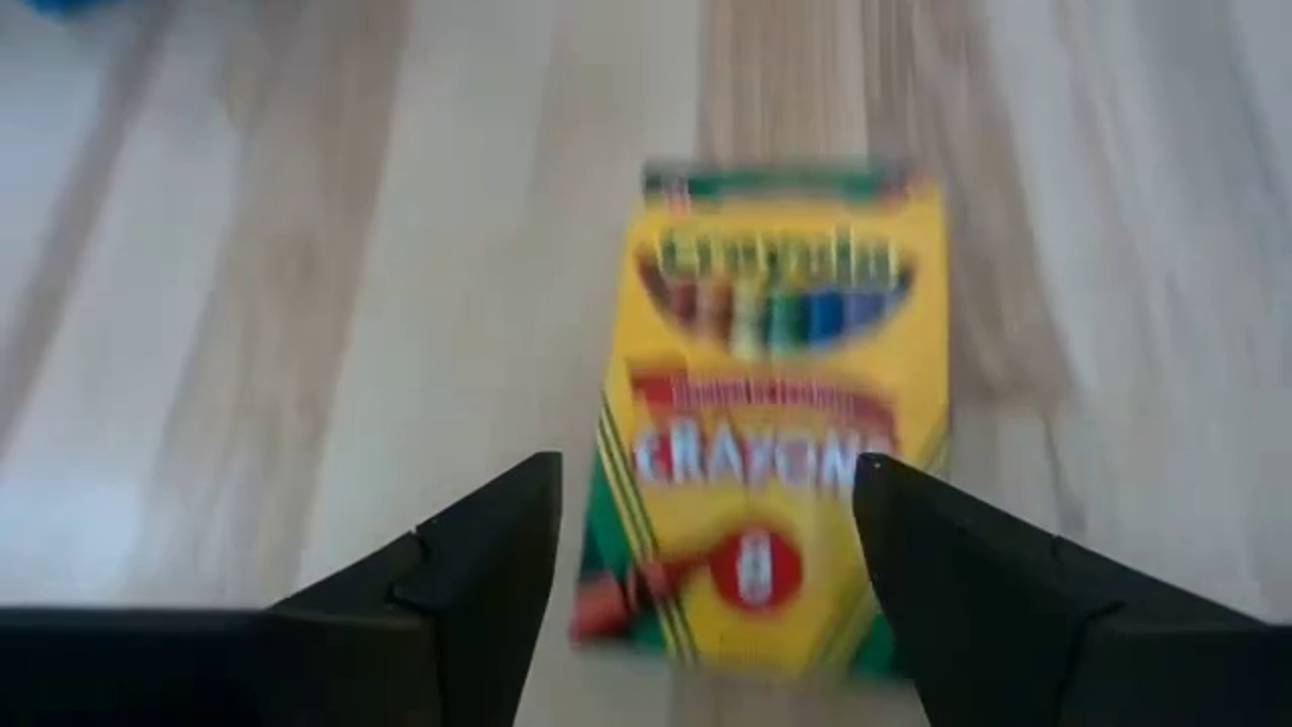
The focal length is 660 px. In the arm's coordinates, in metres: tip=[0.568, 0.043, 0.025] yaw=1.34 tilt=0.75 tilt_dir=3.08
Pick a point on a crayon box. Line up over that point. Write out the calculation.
Crayon box: at (770, 414)
Where the gripper would land: (712, 484)
Error right in the picture ≈ 0.011 m
Error up in the picture ≈ 0.012 m
Picture right, in the arm's axes = (cos(yaw), sin(yaw)) = (cos(1.34), sin(1.34)) = (0.229, 0.973)
Picture up, in the arm's axes = (-sin(yaw), cos(yaw)) = (-0.973, 0.229)
Move = error right × picture right + error up × picture up = 0.011 × (0.229, 0.973) + 0.012 × (-0.973, 0.229) = (-0.009, 0.013) m
New position = tip + move = (0.568, 0.043) + (-0.009, 0.013) = (0.559, 0.056) m
Length of the move = √((-0.009)² + 0.013²) = 0.016 m
Lined up already (within 0.02 m)? 0.016 < 0.02, so yes
